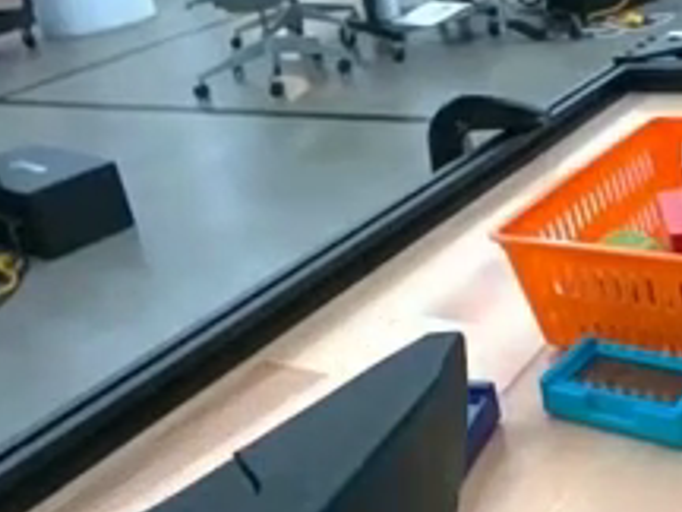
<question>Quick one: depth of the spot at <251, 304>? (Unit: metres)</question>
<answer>Maybe 0.51m.</answer>
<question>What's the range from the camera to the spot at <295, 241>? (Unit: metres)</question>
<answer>Somewhere near 2.97m.</answer>
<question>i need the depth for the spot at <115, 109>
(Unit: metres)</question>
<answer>4.90m or so.</answer>
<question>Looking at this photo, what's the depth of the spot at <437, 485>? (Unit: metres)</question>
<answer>Depth: 0.09m.</answer>
